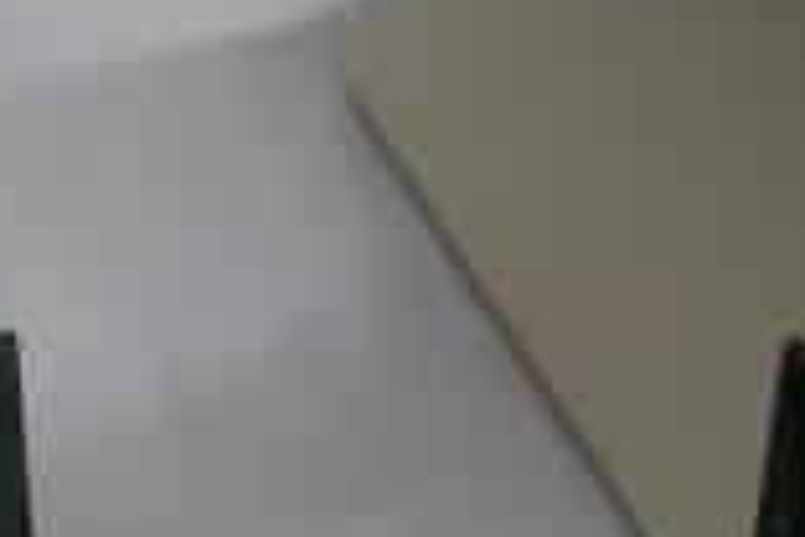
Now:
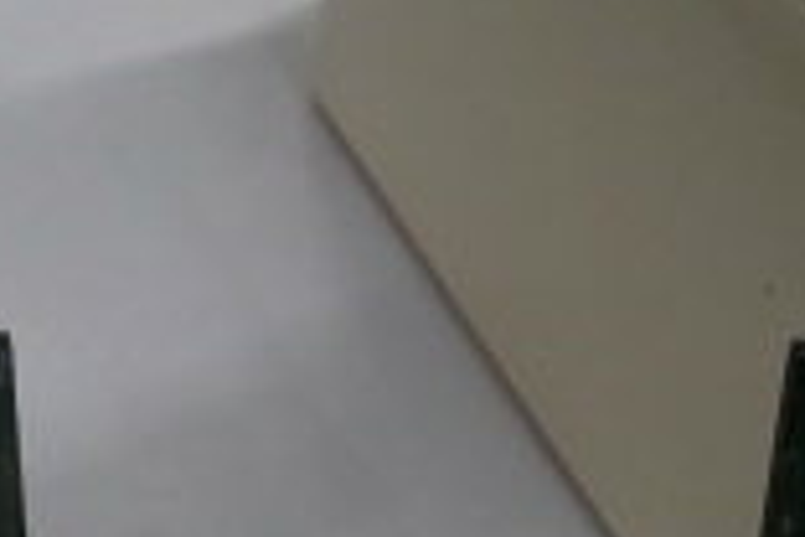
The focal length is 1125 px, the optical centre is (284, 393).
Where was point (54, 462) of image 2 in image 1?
[89, 441]
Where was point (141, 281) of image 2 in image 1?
[176, 265]
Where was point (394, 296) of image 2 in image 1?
[425, 287]
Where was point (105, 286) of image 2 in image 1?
[141, 269]
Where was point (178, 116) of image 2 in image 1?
[213, 102]
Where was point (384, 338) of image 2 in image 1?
[414, 327]
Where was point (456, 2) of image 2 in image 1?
out of view
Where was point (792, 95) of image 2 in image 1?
out of view
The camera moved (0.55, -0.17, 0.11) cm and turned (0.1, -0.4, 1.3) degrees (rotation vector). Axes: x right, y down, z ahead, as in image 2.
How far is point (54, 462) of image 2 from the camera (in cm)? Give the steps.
In image 1: (89, 441)
Lens distortion: small
With the camera's turn undone = (89, 441) rotated by (-0.1, 0.4, -1.3) degrees = (98, 447)
Disparity in x = 98 − 54 = 44 px
Pixels from centre = 98 − 284 = -186 px
Depth = (focal length × move right − pixels from centre × move ahead) / disparity = (1125 × 0.55 − (-186) × 0.11) / 44 = (618.75 − (-20.46)) / 44 = 639.21 / 44 = 14.5 cm
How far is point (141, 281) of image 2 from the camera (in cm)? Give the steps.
In image 1: (176, 265)
Lens distortion: small
With the camera's turn undone = (176, 265) rotated by (-0.1, 0.4, -1.3) degrees = (181, 269)
Disparity in x = 181 − 141 = 40 px
Pixels from centre = 181 − 284 = -103 px
Depth = (focal length × move right − pixels from centre × move ahead) / disparity = (1125 × 0.55 − (-103) × 0.11) / 40 = (618.75 − (-11.33)) / 40 = 630.08 / 40 = 15.8 cm
